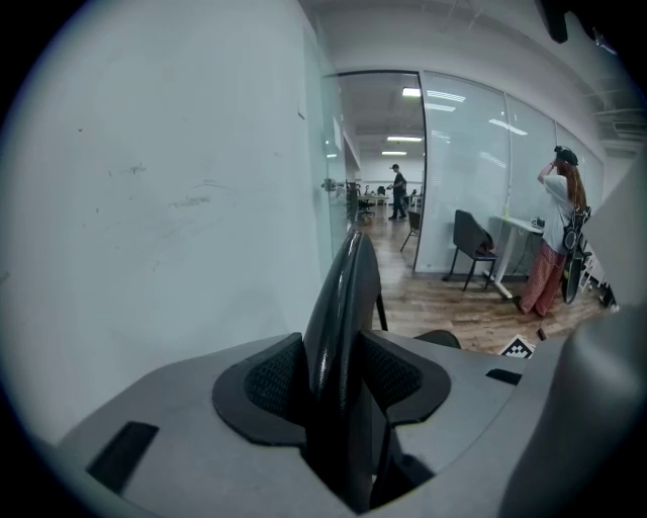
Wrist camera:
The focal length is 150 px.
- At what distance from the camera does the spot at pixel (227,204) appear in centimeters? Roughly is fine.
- 35 centimetres
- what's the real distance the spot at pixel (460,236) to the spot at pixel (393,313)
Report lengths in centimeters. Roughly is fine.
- 109 centimetres
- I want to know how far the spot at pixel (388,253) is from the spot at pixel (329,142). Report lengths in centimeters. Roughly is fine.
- 185 centimetres
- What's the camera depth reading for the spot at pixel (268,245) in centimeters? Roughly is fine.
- 54 centimetres
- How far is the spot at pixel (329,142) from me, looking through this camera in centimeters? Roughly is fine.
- 94 centimetres
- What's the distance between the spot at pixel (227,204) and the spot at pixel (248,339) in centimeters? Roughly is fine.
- 42 centimetres
